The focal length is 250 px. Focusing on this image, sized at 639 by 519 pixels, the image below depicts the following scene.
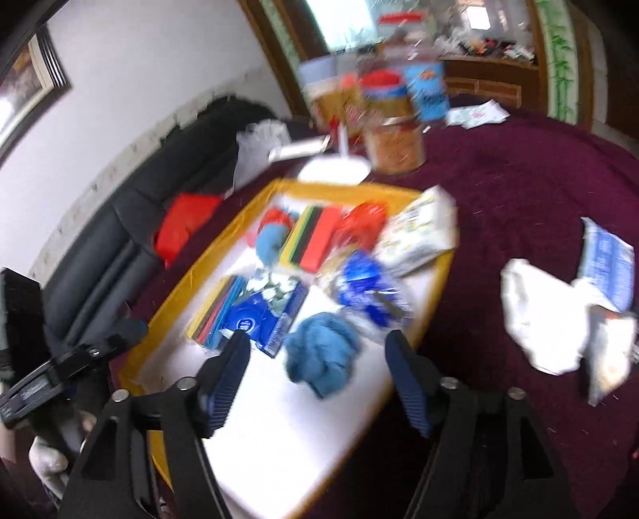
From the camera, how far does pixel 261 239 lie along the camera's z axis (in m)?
0.254

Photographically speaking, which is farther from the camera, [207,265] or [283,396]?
[207,265]

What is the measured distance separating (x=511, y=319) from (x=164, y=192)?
1.233m

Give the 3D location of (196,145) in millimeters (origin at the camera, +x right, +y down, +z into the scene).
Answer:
(-602, -608, 999)

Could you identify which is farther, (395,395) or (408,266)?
(408,266)

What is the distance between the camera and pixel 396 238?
0.177 metres

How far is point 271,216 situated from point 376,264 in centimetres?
13.8

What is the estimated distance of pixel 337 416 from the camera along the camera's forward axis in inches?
5.89

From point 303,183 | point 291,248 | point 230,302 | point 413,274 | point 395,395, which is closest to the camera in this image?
point 395,395

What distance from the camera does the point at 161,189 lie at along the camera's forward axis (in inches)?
36.45

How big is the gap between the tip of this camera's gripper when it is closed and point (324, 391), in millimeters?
54

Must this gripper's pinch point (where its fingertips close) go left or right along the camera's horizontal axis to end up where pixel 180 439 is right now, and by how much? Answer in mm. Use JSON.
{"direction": "left", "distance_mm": 38}

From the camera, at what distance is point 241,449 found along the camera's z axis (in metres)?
0.149

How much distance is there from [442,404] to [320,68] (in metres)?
0.436

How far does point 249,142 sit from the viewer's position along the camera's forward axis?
79.0 centimetres

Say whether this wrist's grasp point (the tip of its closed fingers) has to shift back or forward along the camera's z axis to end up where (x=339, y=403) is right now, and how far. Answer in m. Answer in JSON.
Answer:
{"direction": "forward", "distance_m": 0.027}

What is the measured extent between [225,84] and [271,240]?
1549mm

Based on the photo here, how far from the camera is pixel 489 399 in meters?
0.062

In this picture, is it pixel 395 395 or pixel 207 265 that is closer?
pixel 395 395

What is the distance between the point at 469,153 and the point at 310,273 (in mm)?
295

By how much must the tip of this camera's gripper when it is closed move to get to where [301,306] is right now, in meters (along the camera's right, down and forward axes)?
(-0.016, -0.003, 0.086)

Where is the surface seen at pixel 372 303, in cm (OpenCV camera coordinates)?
(3.7, 2.4, 16.5)

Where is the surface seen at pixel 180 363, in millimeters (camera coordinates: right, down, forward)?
(-143, 99, 213)

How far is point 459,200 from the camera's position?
23.6 cm

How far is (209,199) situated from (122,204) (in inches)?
18.86

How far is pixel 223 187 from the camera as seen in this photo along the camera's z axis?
3.389ft

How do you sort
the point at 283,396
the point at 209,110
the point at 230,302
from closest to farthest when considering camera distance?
the point at 283,396 → the point at 230,302 → the point at 209,110
